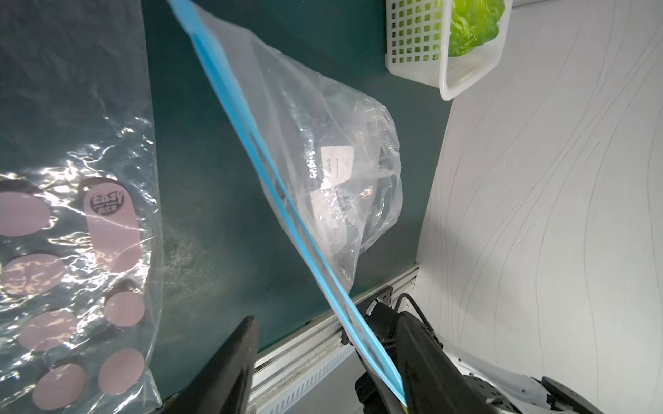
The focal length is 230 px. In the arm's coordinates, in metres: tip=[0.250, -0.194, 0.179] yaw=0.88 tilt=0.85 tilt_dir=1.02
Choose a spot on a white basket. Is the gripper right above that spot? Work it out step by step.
White basket: pixel (418, 59)
Going straight down, the gripper lands at: (182, 215)
Offset right in the image ~ 0.298 m
Offset up in the image ~ 0.136 m
Image right, in the arm's axes = (cos(yaw), sin(yaw)) = (cos(0.88), sin(0.88)) = (0.637, 0.771)
Image up, in the arm's axes = (-sin(yaw), cos(yaw)) = (-0.771, 0.637)
Move = offset right * image right + offset up * image up = 0.298 * (0.637, 0.771) + 0.136 * (-0.771, 0.637) = (0.085, 0.316) m
Goal = tip + move = (0.250, -0.194) + (0.085, 0.316) = (0.335, 0.122) m
Length of the move = sqrt(0.085**2 + 0.316**2) = 0.327 m
Lined up (within 0.02 m)? 0.327 >= 0.02, so no
